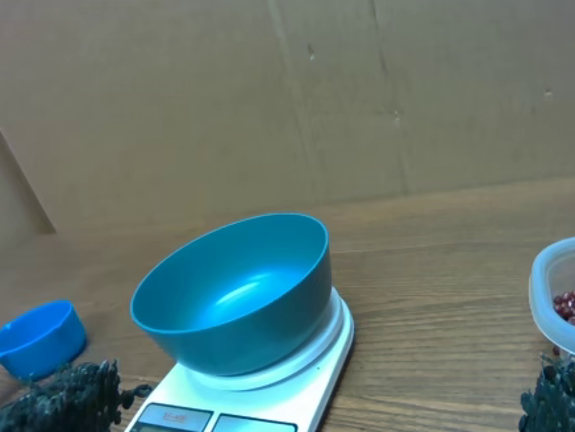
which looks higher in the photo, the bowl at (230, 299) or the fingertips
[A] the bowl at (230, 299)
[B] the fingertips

[A] the bowl at (230, 299)

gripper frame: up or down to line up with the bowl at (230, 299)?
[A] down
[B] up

[A] down

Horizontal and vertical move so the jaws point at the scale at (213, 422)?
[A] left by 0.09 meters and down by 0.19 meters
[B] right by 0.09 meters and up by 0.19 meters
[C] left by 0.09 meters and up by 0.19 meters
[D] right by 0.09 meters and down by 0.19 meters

[A] left by 0.09 meters and down by 0.19 meters

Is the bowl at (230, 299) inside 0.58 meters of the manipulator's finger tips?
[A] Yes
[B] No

[A] Yes

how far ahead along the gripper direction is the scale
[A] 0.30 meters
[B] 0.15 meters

[B] 0.15 meters

